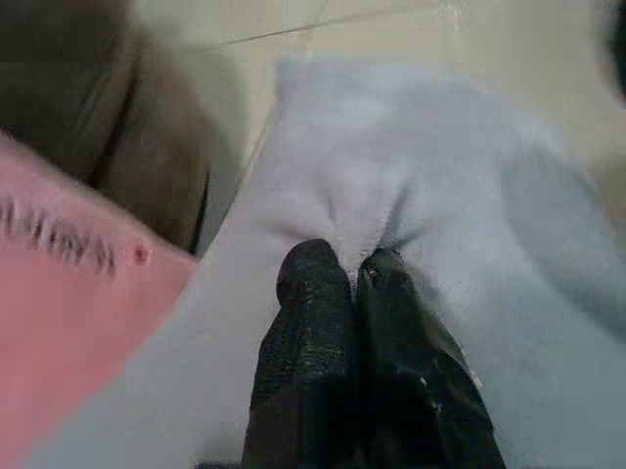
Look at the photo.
From the lens, the light grey pillow at x=430, y=187 is about 115mm away.
Point x=183, y=157 sits 444mm from the camera.
The segment joining the light grey pillow at x=430, y=187 and point x=283, y=293 has a length of 61mm.
The distance from point x=358, y=430 to point x=288, y=196 is 74mm.
